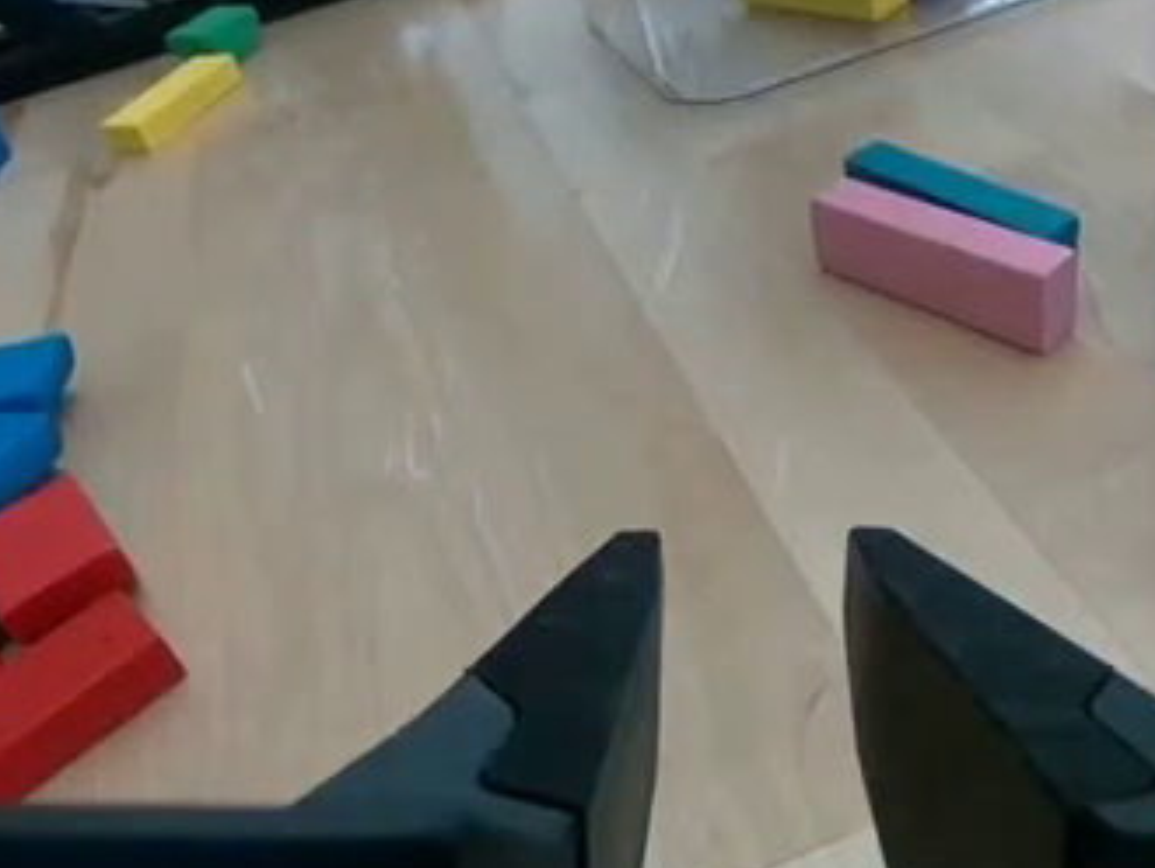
How far from the camera would you say the pink bar is? Answer: 29.1 cm, roughly.
Estimate the actual length of the pink bar. Answer: 7.5 cm or so.
From the camera, how far is the yellow block at pixel (197,85)? Answer: I'd say 53.2 cm.
Verify: width of the pink bar > 6 cm? True or false? Answer: false
